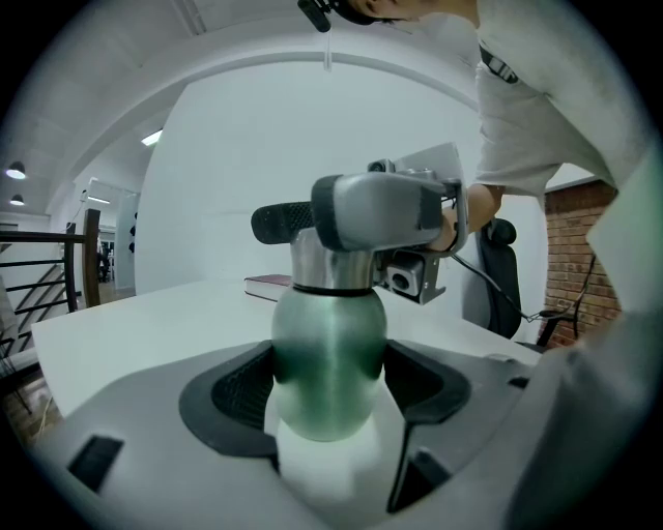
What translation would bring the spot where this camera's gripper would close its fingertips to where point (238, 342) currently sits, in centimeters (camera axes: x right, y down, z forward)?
(-13.5, 5.4, 7.5)

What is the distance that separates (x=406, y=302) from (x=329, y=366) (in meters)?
0.413

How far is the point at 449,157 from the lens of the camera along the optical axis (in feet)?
0.297

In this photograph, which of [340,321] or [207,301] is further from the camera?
[207,301]

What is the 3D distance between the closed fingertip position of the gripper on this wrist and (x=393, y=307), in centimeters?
31.7

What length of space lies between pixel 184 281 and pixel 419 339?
878mm

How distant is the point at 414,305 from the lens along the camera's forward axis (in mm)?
395

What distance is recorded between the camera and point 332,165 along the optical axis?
59.9 cm

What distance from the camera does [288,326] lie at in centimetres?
8.9

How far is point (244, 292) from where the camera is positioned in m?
0.437

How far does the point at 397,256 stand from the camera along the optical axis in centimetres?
15.7

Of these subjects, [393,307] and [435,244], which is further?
[393,307]

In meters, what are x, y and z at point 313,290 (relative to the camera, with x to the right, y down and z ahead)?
(-0.010, 0.015, 0.091)

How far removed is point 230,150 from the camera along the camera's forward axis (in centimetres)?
55.4

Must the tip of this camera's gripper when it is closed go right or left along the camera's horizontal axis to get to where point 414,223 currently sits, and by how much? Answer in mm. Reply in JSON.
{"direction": "right", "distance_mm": 28}

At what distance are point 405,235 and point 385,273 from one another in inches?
4.42

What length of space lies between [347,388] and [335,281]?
71 millimetres

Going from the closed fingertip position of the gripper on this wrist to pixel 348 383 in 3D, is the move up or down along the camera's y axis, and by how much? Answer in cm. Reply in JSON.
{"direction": "down", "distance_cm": 2.2}

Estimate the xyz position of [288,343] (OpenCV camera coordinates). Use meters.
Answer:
(-0.026, 0.048, 0.087)

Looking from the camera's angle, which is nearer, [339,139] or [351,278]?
[351,278]

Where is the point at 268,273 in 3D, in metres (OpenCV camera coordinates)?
(-0.245, 0.038, 0.595)

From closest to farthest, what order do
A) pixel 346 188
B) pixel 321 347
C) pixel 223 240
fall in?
pixel 346 188, pixel 321 347, pixel 223 240

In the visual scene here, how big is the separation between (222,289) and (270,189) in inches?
16.67

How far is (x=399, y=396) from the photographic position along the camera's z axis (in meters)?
0.084

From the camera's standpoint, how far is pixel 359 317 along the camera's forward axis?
0.285 ft

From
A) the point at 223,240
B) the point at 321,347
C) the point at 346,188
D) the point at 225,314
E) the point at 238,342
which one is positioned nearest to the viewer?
the point at 346,188

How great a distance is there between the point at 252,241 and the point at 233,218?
13.1 centimetres
